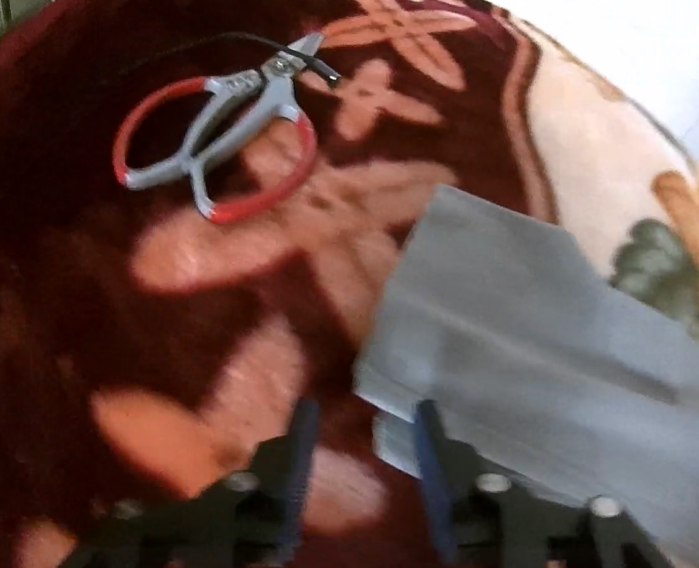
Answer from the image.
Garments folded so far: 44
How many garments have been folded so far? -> So far, 44 garments have been folded.
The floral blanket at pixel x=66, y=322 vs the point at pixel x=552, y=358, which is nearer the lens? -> The floral blanket is in front.
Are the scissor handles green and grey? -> No, they're red and grey.
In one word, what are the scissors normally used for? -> Cutting
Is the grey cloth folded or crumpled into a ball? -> Folded
